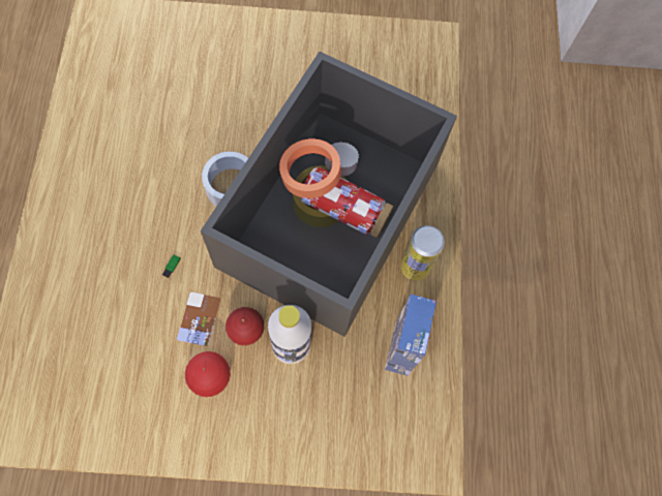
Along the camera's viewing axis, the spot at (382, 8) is 234.1cm out.
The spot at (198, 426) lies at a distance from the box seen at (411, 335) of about 38.3cm.
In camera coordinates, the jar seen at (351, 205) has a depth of 109.6cm.
